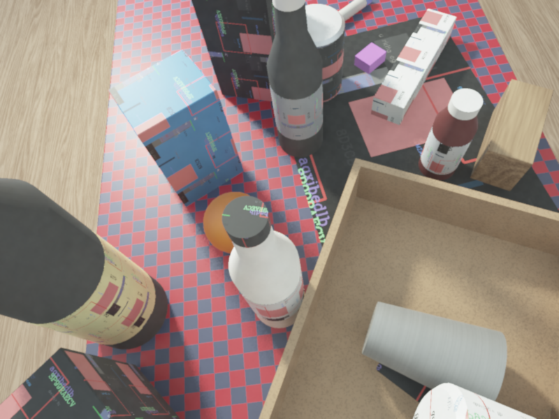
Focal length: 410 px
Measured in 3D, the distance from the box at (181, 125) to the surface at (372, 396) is 33.6 cm.
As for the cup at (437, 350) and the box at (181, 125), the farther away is the box.
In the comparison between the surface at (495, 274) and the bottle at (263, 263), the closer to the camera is the bottle at (263, 263).
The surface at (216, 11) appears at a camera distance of 47.6 cm.
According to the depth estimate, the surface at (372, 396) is 41.6 cm from the camera.
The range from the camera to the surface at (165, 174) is 46.2 cm.
